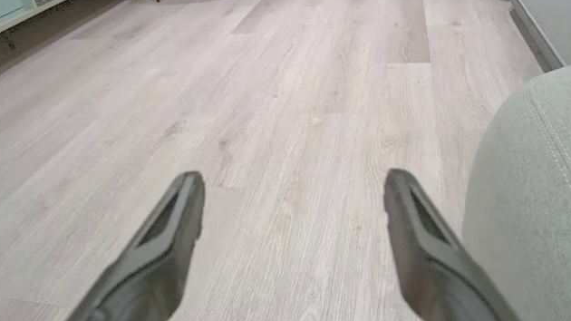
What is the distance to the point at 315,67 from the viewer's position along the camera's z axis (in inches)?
54.95

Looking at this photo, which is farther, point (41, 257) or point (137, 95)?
point (137, 95)

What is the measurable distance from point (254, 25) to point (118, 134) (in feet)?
2.669

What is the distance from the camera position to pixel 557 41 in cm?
101.1

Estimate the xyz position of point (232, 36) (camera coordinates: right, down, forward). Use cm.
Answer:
(-20.4, -47.7, 171.6)

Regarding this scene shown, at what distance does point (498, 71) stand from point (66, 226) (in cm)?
113.4

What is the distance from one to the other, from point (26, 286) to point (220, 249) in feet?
1.109

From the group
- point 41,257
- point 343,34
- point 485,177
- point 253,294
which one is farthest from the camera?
point 343,34

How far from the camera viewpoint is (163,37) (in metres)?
1.791

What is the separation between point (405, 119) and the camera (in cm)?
109.0

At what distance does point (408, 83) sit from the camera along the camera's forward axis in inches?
48.42

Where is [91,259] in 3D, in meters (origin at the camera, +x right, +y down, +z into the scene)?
(-0.348, 0.176, 0.836)

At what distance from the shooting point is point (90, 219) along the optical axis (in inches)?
36.60

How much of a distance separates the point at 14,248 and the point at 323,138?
0.669 metres

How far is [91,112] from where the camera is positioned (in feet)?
4.326

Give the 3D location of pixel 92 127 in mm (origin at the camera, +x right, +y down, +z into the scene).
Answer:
(-530, -92, 1251)

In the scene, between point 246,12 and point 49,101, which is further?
point 246,12

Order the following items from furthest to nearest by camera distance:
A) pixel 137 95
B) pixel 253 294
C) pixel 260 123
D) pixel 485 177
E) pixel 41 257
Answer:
pixel 137 95
pixel 260 123
pixel 41 257
pixel 253 294
pixel 485 177

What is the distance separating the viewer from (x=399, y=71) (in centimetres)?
130.4

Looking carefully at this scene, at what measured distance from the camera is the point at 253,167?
1.004 metres

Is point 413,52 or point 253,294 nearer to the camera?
point 253,294

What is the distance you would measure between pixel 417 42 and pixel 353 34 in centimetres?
22.8

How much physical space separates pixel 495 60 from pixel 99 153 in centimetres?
111.0
